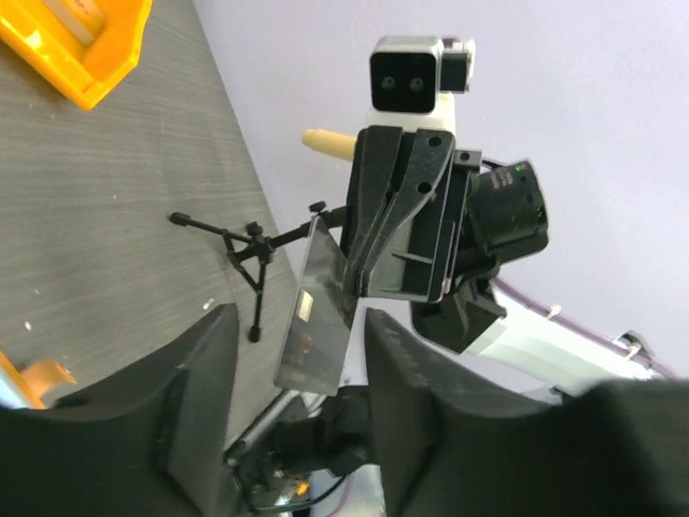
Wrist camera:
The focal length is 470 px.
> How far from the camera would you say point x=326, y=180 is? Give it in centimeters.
Point x=326, y=180 is at a depth of 81.9 centimeters.
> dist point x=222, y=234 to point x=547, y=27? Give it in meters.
As the crow flies, point x=222, y=234 to point x=547, y=27 is 0.563 meters.
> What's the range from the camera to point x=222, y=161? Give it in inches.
The z-distance from the camera to point x=222, y=161 is 27.8 inches.
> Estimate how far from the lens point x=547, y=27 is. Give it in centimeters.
Relative to the camera, point x=547, y=27 sits at a depth of 70.5 centimeters.
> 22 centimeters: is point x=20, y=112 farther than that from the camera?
yes
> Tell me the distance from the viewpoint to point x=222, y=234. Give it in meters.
From the viewpoint of this photo, point x=222, y=234 is 0.565 meters away.
